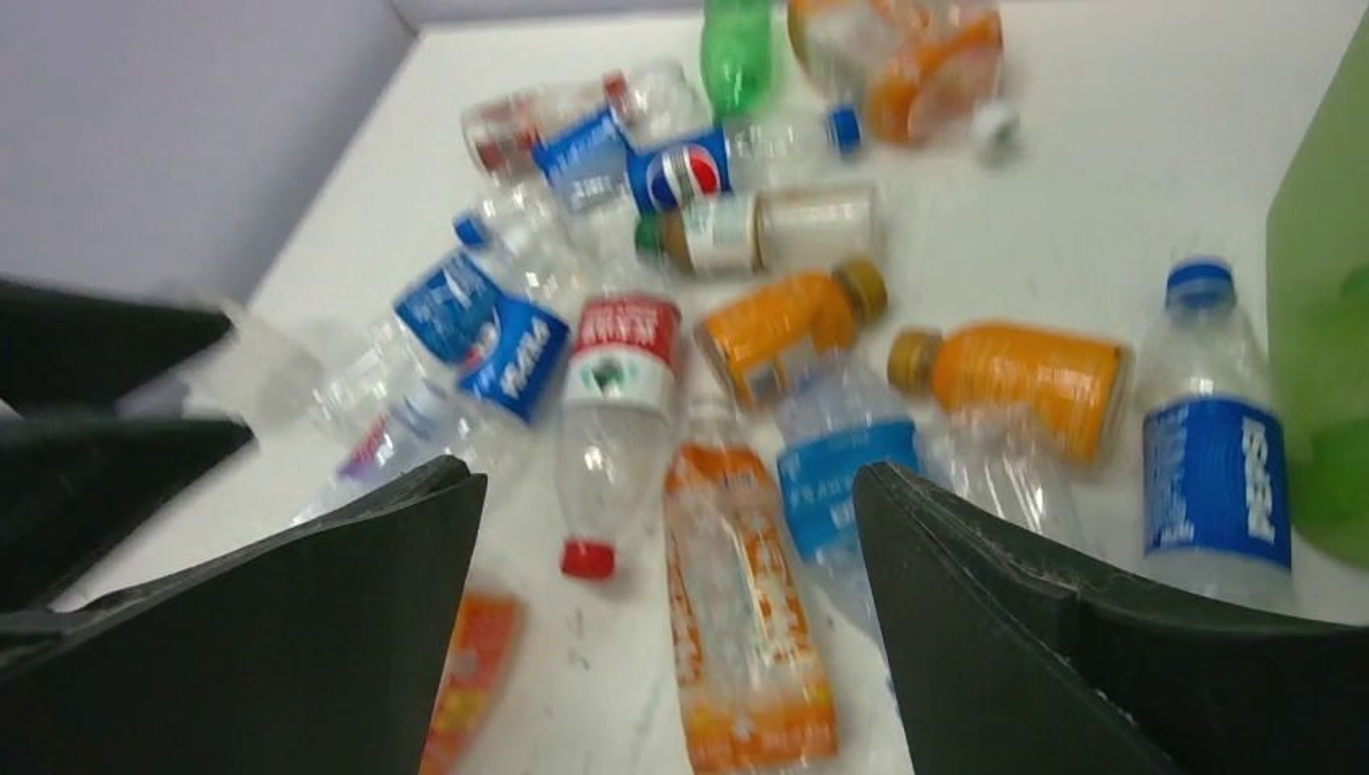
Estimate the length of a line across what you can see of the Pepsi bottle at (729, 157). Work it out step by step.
Actual size ≈ 17.1 cm
Opposite edges: (628, 179), (860, 131)
Size in pixels = sqrt((860 - 628)^2 + (179 - 131)^2) = 237 px
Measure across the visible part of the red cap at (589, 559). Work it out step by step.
Actual size ≈ 3.1 cm
Opposite edges: (561, 557), (614, 562)
Size in pixels = sqrt((614 - 561)^2 + (562 - 557)^2) = 53 px
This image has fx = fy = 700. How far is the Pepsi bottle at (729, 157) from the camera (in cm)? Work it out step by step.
Distance from the camera = focal length * actual size / size in pixels = 700 * 17.1 / 237 = 50.5 cm
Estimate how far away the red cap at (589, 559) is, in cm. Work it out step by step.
Distance from the camera = focal length * actual size / size in pixels = 700 * 3.1 / 53 = 40.9 cm
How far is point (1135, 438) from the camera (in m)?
0.375
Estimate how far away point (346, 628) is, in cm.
9.1
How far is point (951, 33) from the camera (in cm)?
46.8
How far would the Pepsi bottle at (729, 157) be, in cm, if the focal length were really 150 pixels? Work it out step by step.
Distance from the camera = focal length * actual size / size in pixels = 150 * 17.1 / 237 = 10.8 cm
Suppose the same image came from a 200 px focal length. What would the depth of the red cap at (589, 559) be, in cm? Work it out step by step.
Distance from the camera = focal length * actual size / size in pixels = 200 * 3.1 / 53 = 11.7 cm
